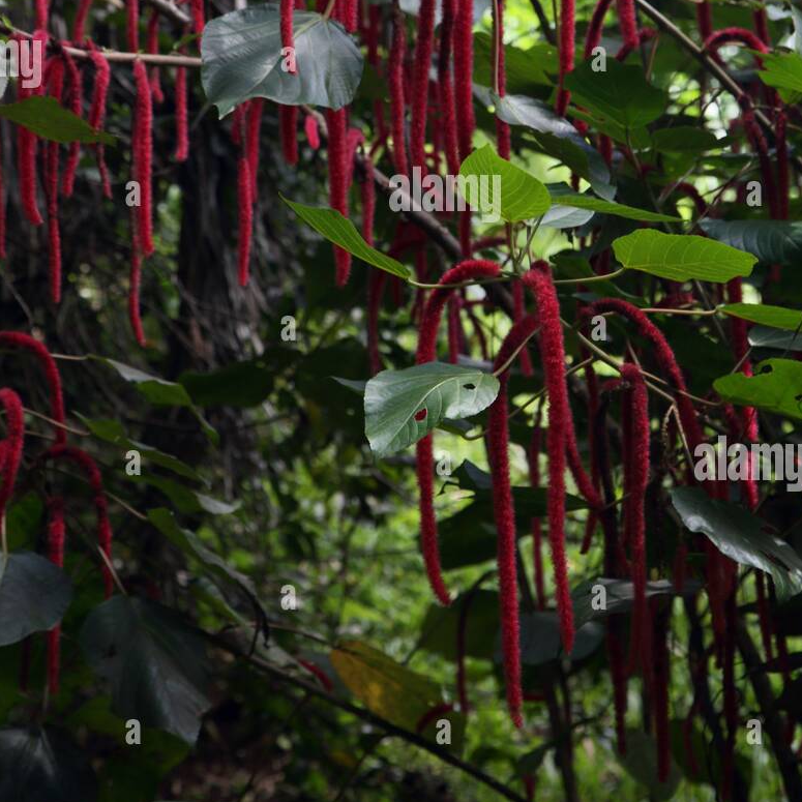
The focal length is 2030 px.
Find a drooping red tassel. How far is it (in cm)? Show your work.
Pixel: (506, 518)
Edge pixels: (515, 323), (515, 725)
Size in the image = 725 − 323 = 402 px
Actual size ≈ 28.3 cm
Depth = focal length × actual size ÷ size in the image = 2030 × 28.3 ÷ 402 = 142.9 cm
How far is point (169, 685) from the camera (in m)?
1.859
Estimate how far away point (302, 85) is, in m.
1.503
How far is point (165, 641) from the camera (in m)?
1.885
